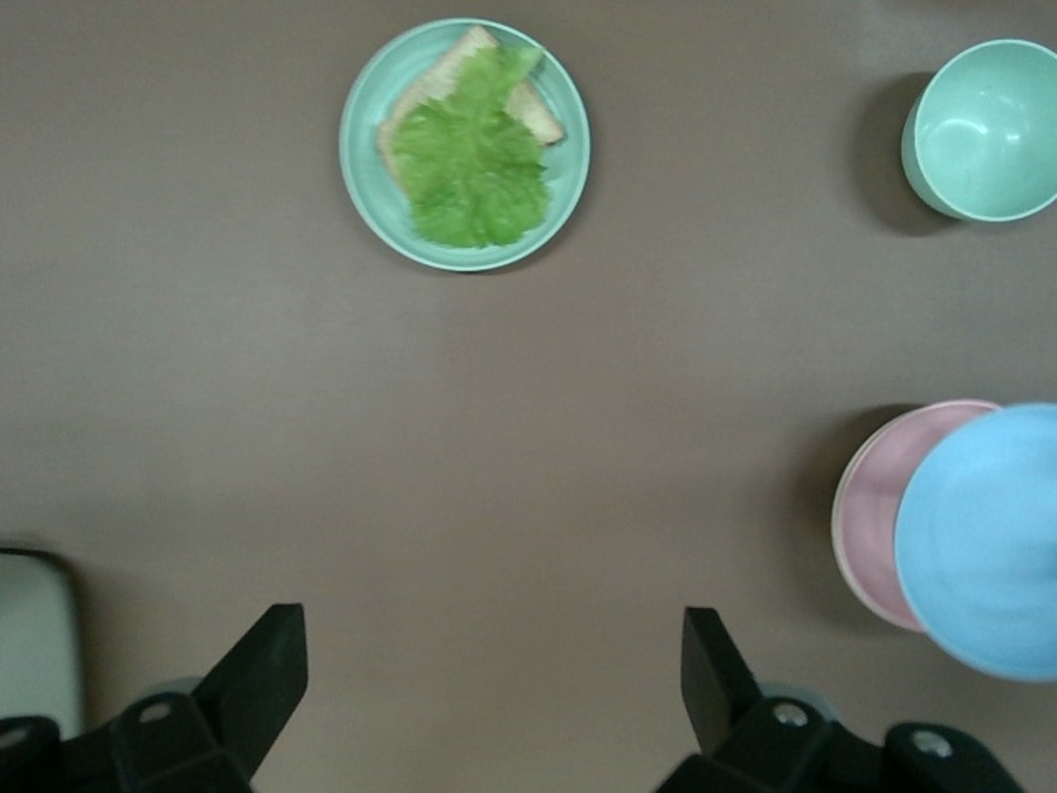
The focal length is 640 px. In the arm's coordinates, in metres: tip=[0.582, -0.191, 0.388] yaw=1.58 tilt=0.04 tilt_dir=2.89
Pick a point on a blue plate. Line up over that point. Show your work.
Blue plate: at (988, 537)
Spot straight below the gripper: (517, 454)
Offset right in the picture: about 0.335 m
Offset up in the picture: about -0.052 m
Picture right, in the arm's axes = (cos(yaw), sin(yaw)) = (cos(1.58), sin(1.58)) = (-0.009, 1.000)
Picture up, in the arm's axes = (-sin(yaw), cos(yaw)) = (-1.000, -0.009)
Move = offset right * picture right + offset up * picture up = 0.335 * (-0.009, 1.000) + (-0.052) * (-1.000, -0.009) = (0.049, 0.335) m
New position = tip + move = (0.582, -0.191) + (0.049, 0.335) = (0.631, 0.144) m
Length of the move = sqrt(0.049^2 + 0.335^2) = 0.339 m
Lined up already (within 0.02 m)? 0.339 >= 0.02, so no
